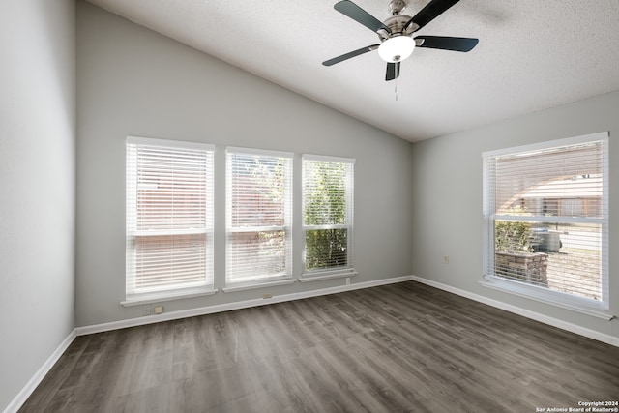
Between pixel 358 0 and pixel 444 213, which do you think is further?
pixel 444 213

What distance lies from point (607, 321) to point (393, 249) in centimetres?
272

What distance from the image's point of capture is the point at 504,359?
2.51 m

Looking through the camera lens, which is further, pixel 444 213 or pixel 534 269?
pixel 444 213

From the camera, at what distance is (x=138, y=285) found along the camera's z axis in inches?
127

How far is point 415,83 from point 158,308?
4140 mm

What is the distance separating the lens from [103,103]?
3.04 meters

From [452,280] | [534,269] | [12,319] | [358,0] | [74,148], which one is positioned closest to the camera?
[12,319]

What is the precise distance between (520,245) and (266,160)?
368cm

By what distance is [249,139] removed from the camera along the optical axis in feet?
12.4

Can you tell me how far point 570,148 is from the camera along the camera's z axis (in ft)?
10.3

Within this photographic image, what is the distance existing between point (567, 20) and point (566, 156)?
1.71 m

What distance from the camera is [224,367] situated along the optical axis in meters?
2.39

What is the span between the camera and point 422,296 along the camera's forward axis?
425cm

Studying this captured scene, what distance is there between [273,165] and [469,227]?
10.4 feet

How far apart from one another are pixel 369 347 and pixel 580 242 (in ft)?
8.85

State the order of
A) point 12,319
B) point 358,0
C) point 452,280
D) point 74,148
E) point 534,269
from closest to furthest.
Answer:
point 12,319 → point 358,0 → point 74,148 → point 534,269 → point 452,280

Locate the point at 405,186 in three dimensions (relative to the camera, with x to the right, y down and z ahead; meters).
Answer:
(1.84, -0.39, 5.15)

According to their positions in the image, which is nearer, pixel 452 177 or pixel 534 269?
pixel 534 269

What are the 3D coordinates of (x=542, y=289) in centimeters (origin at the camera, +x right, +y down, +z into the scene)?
(292, 104, 338)

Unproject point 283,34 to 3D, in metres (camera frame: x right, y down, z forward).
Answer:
(-0.27, -1.83, 2.86)

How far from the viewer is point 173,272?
3.37m

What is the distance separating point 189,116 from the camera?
3.45 meters
